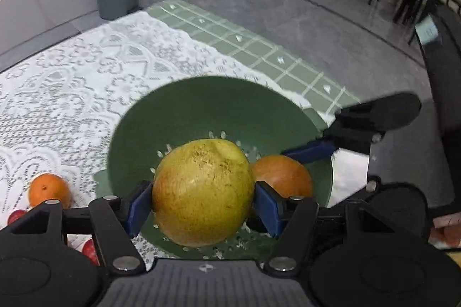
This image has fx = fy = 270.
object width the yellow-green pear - 0.05 m
